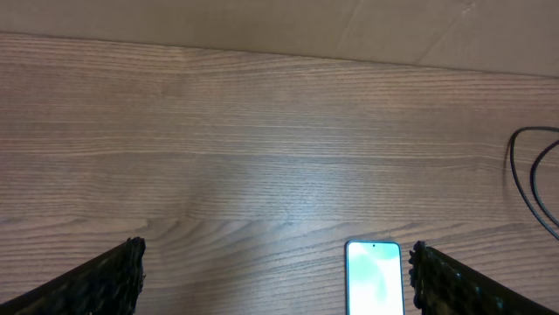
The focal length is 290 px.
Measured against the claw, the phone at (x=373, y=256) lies right.
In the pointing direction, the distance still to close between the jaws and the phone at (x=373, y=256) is 21 centimetres.
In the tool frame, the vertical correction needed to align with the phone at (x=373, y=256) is 21 centimetres down.
